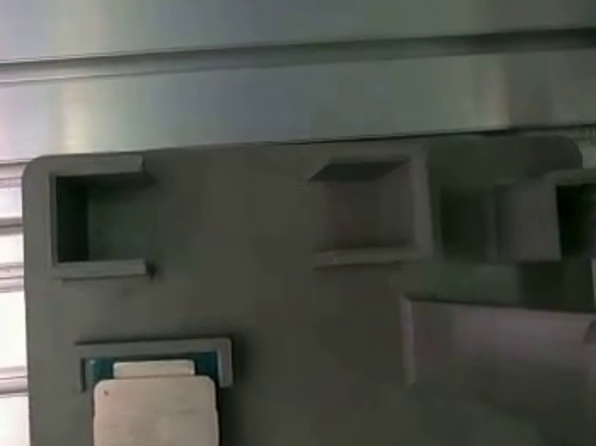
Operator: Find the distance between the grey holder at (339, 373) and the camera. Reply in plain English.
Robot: Looking through the camera, the grey holder at (339, 373) is about 25.8 centimeters away.
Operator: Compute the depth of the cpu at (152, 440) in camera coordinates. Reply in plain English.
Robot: Judging by eye, the cpu at (152, 440) is 23.0 centimeters from the camera.
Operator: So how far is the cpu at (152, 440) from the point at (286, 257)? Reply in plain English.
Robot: Measured in 3D, the distance from the cpu at (152, 440) to the point at (286, 257) is 8.2 centimeters.
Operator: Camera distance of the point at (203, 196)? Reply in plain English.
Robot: In camera coordinates, the point at (203, 196) has a depth of 25.4 centimeters.
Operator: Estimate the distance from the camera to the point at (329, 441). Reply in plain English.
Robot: The scene depth at the point at (329, 441) is 25.6 centimeters.
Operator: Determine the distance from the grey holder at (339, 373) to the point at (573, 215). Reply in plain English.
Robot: Straight-line distance, the grey holder at (339, 373) to the point at (573, 215): 10.2 centimeters.
